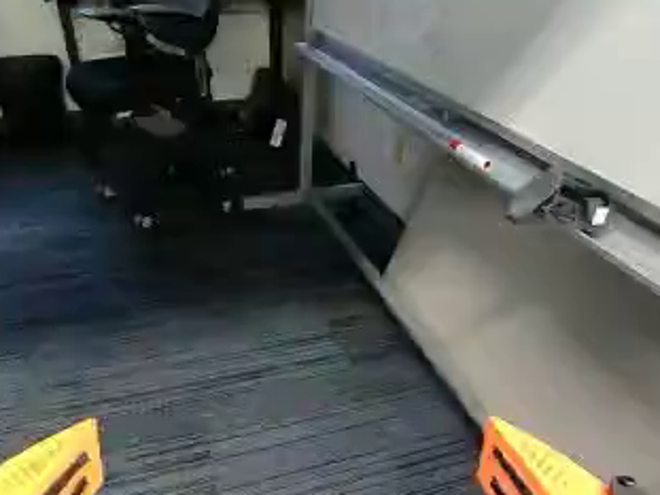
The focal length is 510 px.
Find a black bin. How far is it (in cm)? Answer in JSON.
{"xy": [28, 83], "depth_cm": 262.0}
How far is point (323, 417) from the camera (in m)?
1.315
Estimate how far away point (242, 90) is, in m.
3.184
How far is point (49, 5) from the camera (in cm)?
263.0
